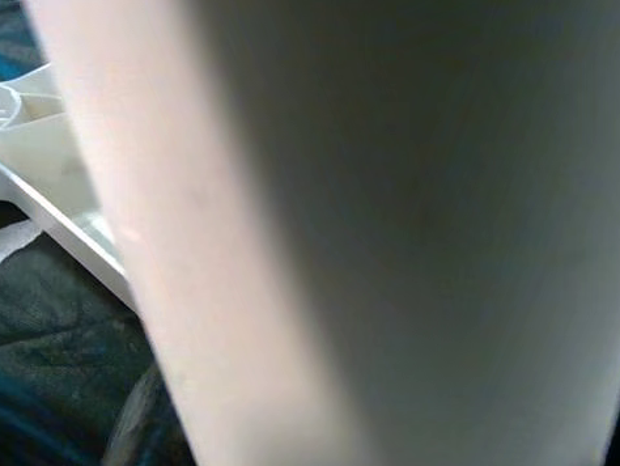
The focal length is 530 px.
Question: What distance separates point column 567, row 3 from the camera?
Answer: By my estimate, point column 567, row 3 is 3.9 cm from the camera.

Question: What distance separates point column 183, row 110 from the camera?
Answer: By my estimate, point column 183, row 110 is 4.5 cm from the camera.

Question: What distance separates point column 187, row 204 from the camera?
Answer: By my estimate, point column 187, row 204 is 5.0 cm from the camera.

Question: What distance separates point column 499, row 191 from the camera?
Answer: By my estimate, point column 499, row 191 is 4.5 cm from the camera.

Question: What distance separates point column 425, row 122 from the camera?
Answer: By my estimate, point column 425, row 122 is 4.2 cm from the camera.

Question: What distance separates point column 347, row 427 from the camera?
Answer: By my estimate, point column 347, row 427 is 5.7 cm from the camera.

